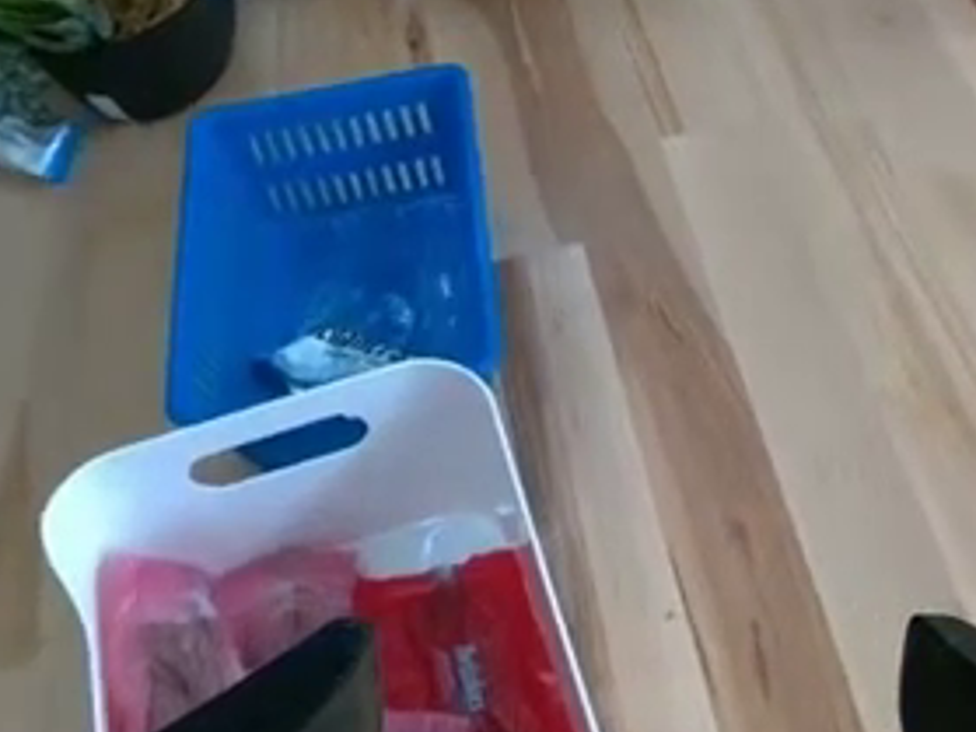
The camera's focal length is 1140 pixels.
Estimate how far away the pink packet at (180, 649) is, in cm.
38.0
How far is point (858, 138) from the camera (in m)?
0.48
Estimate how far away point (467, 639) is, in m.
0.36
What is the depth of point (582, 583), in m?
0.39
